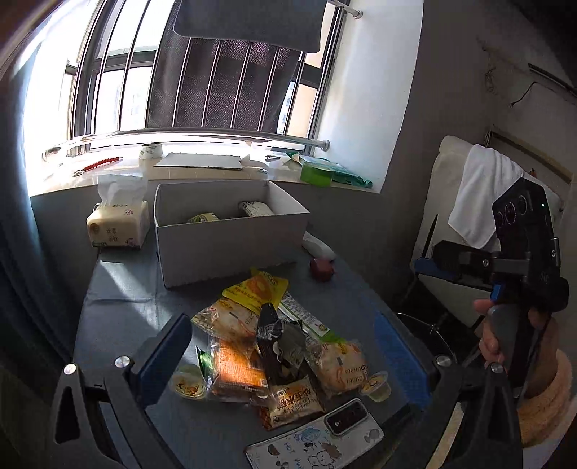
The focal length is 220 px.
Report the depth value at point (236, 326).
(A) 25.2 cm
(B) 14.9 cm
(A) 25.2 cm
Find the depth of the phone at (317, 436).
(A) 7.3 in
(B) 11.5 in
(A) 7.3 in
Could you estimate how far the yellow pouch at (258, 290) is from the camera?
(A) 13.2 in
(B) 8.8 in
(A) 13.2 in
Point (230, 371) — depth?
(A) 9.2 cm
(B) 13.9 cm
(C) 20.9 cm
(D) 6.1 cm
(C) 20.9 cm
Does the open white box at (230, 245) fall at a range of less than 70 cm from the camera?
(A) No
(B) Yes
(B) Yes
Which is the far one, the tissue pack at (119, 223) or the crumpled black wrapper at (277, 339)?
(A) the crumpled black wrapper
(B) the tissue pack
(B) the tissue pack
